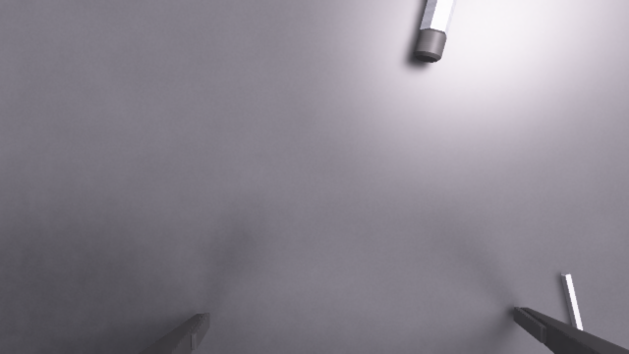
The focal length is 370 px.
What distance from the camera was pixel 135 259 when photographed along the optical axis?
0.433 feet

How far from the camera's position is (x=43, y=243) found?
132 millimetres

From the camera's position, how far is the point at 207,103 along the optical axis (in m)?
0.127

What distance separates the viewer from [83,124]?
0.128 metres

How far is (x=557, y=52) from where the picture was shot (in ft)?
0.411

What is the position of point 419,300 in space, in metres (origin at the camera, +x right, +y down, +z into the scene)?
(0.038, 0.045, 0.133)

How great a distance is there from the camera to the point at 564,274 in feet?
0.427

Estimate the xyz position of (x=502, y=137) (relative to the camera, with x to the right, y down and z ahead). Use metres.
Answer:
(0.066, -0.014, 0.128)

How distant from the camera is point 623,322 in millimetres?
134

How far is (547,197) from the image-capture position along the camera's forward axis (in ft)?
0.426

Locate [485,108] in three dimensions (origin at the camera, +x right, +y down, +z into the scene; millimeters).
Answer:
(59, -24, 127)

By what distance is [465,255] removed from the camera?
0.132 m
